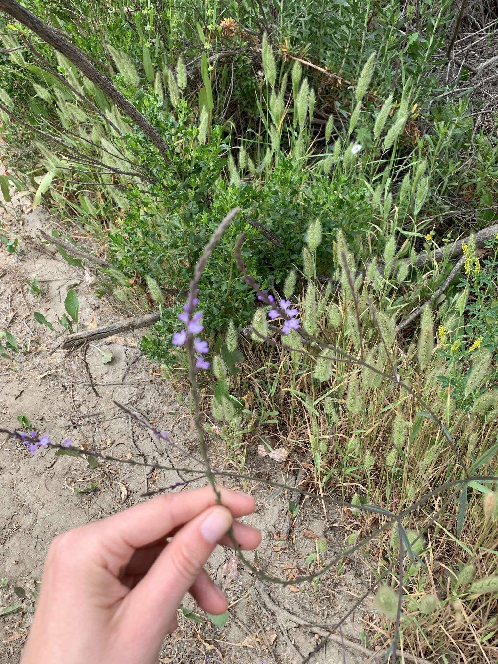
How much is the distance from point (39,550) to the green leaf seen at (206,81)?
Looks like 92.1cm.
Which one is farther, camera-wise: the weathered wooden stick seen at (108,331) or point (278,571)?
The weathered wooden stick seen at (108,331) sits farther back.
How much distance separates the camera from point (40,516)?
It's about 101.9cm away.
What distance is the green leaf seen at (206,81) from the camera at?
Estimated at 113.7cm.
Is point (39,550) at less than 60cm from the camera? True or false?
false
